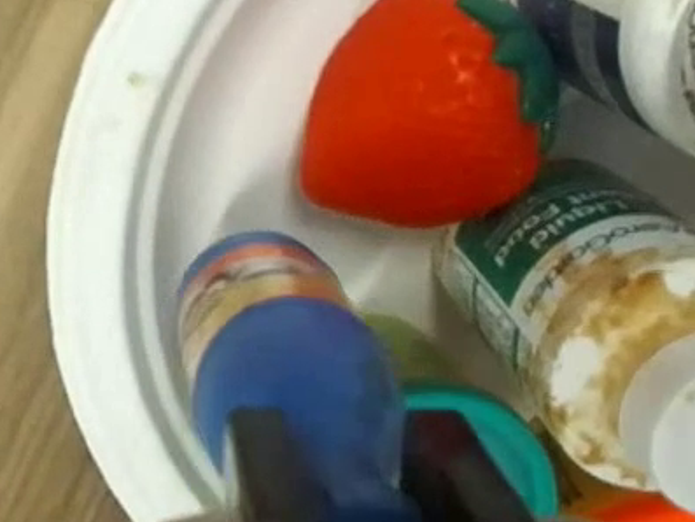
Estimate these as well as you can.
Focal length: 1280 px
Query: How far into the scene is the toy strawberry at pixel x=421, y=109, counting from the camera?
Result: Somewhere near 23.2 cm.
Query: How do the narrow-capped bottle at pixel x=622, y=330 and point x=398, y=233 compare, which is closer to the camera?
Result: That's the narrow-capped bottle at pixel x=622, y=330.
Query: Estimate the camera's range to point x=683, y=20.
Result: It's 20.3 cm away.
